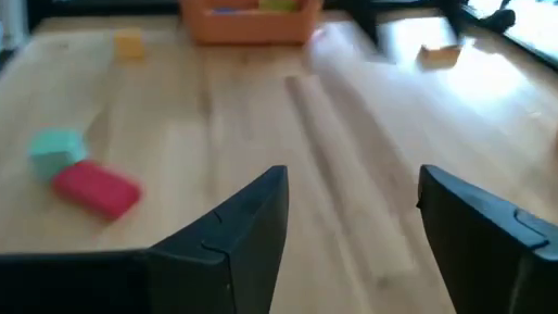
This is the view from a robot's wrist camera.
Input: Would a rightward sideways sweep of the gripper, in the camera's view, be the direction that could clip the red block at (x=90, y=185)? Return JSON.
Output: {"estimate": "no"}
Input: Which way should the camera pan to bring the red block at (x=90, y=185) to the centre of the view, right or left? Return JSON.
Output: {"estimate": "left"}
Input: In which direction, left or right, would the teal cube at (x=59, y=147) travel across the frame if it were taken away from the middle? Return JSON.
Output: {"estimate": "left"}
